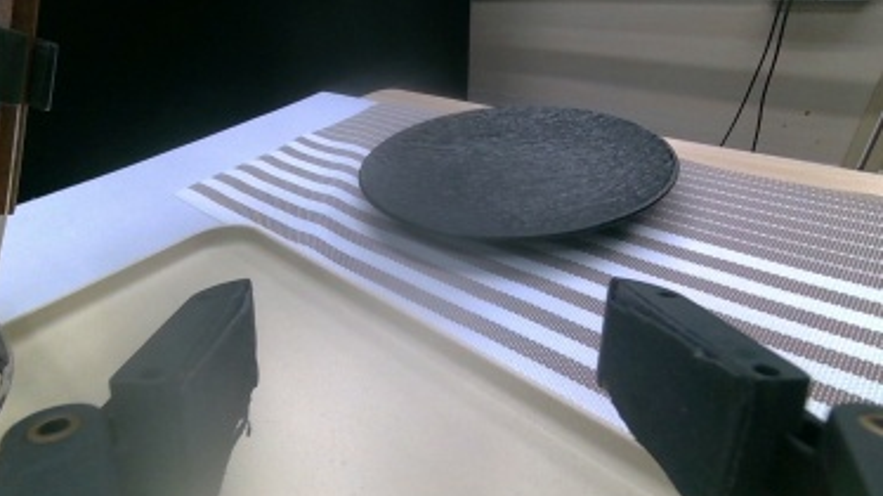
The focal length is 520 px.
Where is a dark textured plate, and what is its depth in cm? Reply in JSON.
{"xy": [506, 173], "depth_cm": 36.8}
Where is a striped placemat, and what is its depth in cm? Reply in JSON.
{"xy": [763, 246], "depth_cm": 27.5}
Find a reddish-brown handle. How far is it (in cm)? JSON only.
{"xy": [1, 164], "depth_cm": 17.0}
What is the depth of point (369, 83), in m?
1.070
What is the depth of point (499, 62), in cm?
158.6
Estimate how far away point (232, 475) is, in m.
0.197
